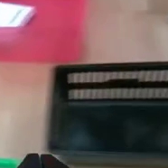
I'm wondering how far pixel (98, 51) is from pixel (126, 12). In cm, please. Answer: ~9.4 cm.
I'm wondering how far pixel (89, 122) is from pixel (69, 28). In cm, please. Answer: ~11.6 cm.
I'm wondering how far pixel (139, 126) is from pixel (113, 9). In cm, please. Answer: ~21.8 cm.
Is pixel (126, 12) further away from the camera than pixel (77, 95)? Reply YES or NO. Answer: YES.
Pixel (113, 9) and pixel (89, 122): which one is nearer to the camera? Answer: Pixel (89, 122).
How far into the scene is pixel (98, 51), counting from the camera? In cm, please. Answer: ~42.9 cm.
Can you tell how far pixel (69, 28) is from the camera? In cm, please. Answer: ~36.9 cm.
